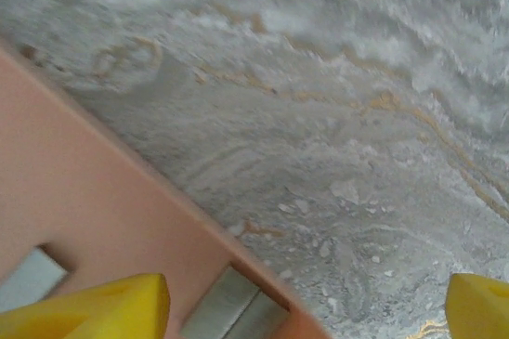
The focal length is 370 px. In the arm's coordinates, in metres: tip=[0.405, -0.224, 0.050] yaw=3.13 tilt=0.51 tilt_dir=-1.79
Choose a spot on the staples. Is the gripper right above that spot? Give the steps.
Staples: pixel (232, 319)
Where the gripper would land: (296, 266)
Offset right in the image ≈ -0.022 m
Offset up in the image ≈ -0.017 m
Image right, in the arm's axes = (cos(yaw), sin(yaw)) = (cos(3.13), sin(3.13)) = (-1.000, 0.012)
Image up, in the arm's axes = (-sin(yaw), cos(yaw)) = (-0.012, -1.000)
Move = offset right × image right + offset up × image up = -0.022 × (-1.000, 0.012) + (-0.017) × (-0.012, -1.000) = (0.022, 0.017) m
Goal = tip + move = (0.405, -0.224) + (0.022, 0.017) = (0.427, -0.207) m
Distance to move = √(0.022² + 0.017²) = 0.028 m
Lined up (within 0.02 m)? 0.028 ≥ 0.02, so no
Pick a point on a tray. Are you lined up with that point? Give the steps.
Tray: pixel (93, 213)
Where the gripper would land: (296, 266)
Offset right in the image ≈ -0.066 m
Offset up in the image ≈ 0.018 m
Image right, in the arm's axes = (cos(yaw), sin(yaw)) = (cos(3.13), sin(3.13)) = (-1.000, 0.012)
Image up, in the arm's axes = (-sin(yaw), cos(yaw)) = (-0.012, -1.000)
Move = offset right × image right + offset up × image up = -0.066 × (-1.000, 0.012) + 0.018 × (-0.012, -1.000) = (0.066, -0.019) m
Goal = tip + move = (0.405, -0.224) + (0.066, -0.019) = (0.471, -0.243) m
Distance to move = √(0.066² + (-0.019)²) = 0.069 m
Lined up (within 0.02 m)? 0.069 ≥ 0.02, so no
